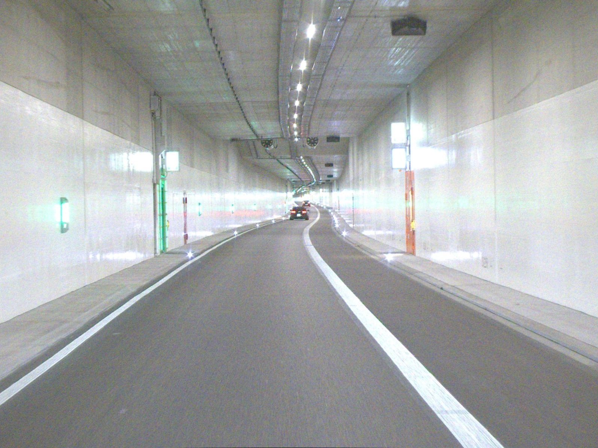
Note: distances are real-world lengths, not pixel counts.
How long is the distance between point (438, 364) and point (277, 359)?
168 centimetres

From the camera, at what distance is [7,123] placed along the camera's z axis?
1575 centimetres

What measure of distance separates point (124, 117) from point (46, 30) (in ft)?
31.0

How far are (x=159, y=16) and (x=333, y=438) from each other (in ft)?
49.1

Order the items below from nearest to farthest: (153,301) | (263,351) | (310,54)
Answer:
(263,351), (153,301), (310,54)

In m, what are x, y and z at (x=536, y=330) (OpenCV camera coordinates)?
(3.03, 1.35, 16.37)

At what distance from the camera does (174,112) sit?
4008 centimetres

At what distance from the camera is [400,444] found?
865 cm

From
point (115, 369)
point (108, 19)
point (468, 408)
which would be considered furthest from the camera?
point (108, 19)

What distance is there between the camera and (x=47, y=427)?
351 inches

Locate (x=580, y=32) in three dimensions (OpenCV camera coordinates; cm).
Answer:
(386, -261, 1762)

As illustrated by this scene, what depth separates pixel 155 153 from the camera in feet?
114

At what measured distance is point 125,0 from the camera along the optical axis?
2075 cm

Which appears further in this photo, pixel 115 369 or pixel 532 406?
pixel 115 369

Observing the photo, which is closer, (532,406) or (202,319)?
(532,406)

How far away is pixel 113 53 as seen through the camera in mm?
26281

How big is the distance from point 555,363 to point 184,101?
94.3ft

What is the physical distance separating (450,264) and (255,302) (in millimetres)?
11318

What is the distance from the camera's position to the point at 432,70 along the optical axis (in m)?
32.2

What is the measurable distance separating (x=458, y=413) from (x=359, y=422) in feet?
2.80

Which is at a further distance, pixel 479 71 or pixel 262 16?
pixel 479 71

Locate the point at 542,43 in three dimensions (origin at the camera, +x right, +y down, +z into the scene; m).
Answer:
(3.79, -2.79, 19.96)

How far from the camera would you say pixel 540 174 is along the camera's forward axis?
797 inches
